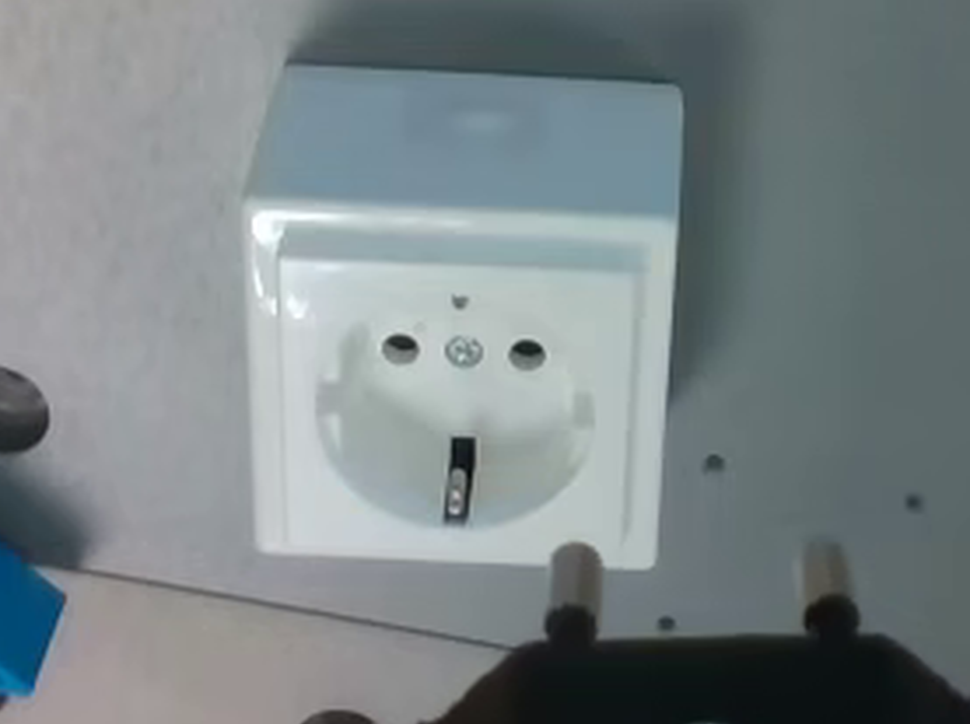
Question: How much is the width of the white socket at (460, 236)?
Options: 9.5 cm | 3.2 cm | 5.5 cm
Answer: 5.5 cm

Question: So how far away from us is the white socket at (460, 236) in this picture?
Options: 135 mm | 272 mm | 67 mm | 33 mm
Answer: 272 mm

